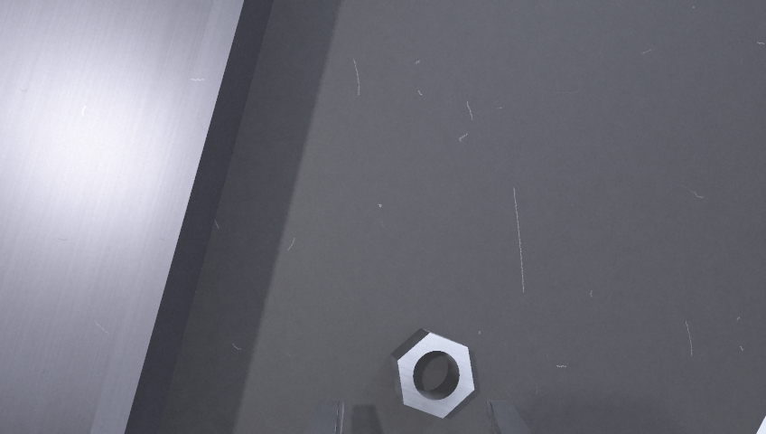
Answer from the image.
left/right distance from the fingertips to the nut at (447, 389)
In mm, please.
13mm right
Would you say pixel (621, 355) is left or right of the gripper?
right
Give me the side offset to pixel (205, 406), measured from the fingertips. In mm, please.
71mm left
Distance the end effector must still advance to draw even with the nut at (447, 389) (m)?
0.023m
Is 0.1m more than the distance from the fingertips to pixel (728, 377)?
no
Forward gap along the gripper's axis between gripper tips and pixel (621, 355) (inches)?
1.8in
